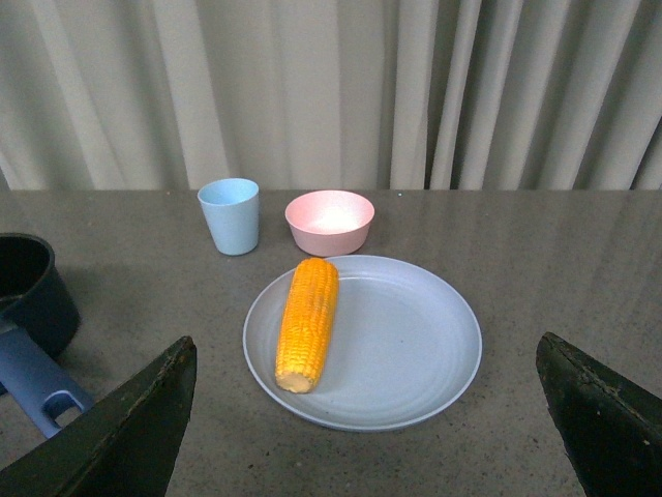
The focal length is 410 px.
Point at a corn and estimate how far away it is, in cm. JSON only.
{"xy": [307, 322], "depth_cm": 37.6}
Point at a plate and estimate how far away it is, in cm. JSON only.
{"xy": [403, 343], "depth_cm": 40.9}
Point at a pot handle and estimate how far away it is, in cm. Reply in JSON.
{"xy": [36, 378], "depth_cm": 27.5}
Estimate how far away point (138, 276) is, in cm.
51.8
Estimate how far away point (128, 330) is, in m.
0.436
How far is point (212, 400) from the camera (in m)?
0.362
